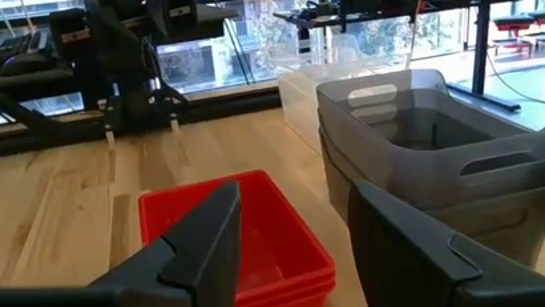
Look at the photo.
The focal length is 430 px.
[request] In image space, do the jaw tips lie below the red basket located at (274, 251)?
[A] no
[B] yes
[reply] [A]
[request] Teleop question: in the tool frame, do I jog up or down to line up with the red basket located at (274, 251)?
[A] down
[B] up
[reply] [A]
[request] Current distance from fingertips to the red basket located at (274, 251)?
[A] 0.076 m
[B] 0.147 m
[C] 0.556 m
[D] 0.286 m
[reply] [D]
